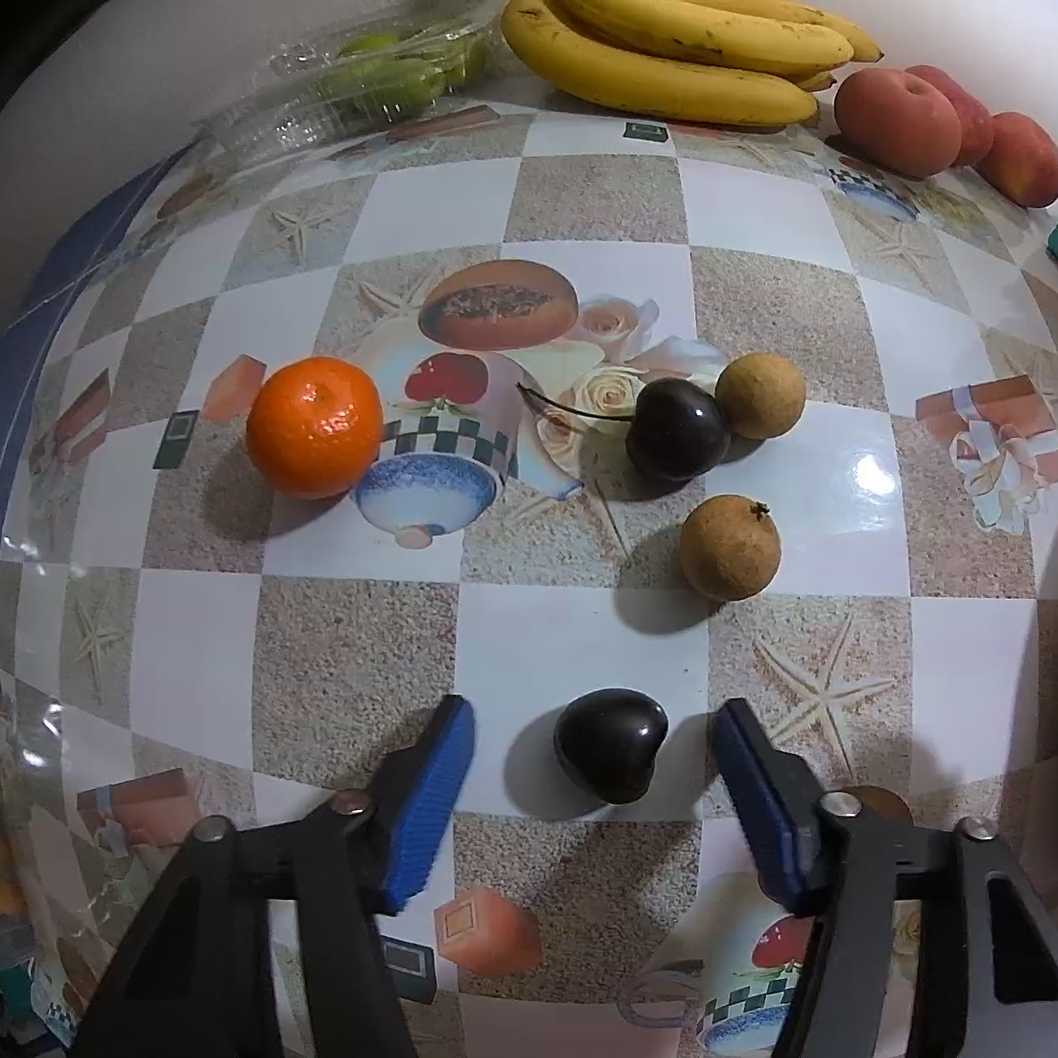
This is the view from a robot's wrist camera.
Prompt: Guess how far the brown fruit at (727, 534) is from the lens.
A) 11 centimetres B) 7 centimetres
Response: A

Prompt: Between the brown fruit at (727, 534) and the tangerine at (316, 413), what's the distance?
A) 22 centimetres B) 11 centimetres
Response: B

